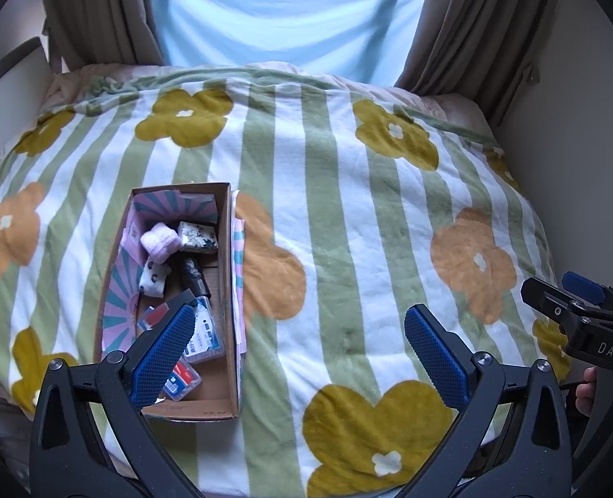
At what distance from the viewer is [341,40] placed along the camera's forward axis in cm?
76.9

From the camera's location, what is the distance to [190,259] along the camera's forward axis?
14.21 inches

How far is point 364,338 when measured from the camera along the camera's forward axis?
38.3 centimetres

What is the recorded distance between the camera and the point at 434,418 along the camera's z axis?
0.285m

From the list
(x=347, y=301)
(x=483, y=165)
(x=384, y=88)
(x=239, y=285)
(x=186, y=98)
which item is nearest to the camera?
(x=239, y=285)

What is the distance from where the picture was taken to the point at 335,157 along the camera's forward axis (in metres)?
0.516

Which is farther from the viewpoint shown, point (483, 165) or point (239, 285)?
point (483, 165)

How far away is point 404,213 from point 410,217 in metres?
0.017

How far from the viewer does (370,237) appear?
0.478 metres

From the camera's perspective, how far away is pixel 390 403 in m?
0.307

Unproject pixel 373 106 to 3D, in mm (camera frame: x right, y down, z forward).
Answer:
(201, -418, 634)

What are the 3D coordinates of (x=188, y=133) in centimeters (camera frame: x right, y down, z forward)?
(-26.7, -25.9, 47.6)

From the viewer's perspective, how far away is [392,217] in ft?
1.640

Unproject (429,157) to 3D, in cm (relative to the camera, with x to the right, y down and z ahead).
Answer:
(33.2, -24.0, 58.4)

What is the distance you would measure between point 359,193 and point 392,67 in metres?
0.815

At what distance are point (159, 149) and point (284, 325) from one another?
1.456 feet

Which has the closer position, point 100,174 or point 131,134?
point 100,174

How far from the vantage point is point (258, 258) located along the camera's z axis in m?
0.413

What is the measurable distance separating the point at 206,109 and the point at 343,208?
0.440 metres

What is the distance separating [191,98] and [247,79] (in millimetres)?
174

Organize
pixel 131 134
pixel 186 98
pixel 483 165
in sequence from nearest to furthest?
pixel 131 134
pixel 186 98
pixel 483 165

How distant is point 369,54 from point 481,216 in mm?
842

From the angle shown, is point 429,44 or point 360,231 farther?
point 429,44
